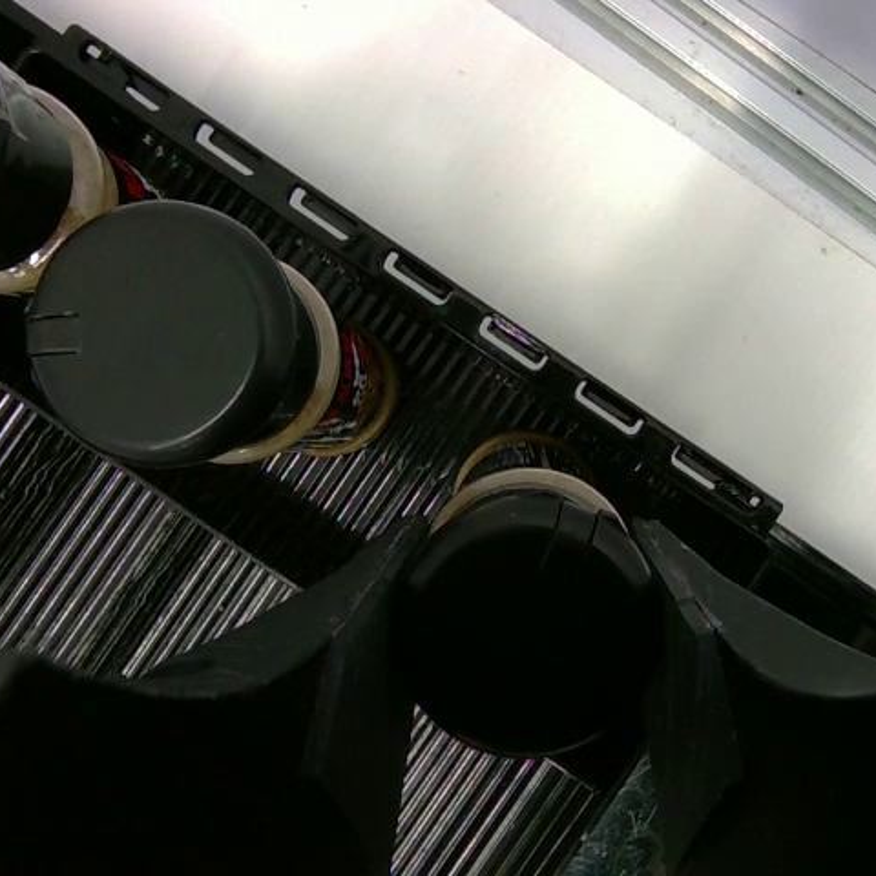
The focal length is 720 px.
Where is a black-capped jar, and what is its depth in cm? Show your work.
Pixel: (533, 630)
Endpoints: (426, 547), (654, 661)
Span in the image = √((654 − 426)² + (661 − 547)²) = 255 px
Real span ≈ 3.9 cm
Depth = focal length × real span ÷ span in the image = 720 × 3.9 ÷ 255 = 11.0 cm
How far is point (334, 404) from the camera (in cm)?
14.9
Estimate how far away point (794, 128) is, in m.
0.236
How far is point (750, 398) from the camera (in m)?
0.218
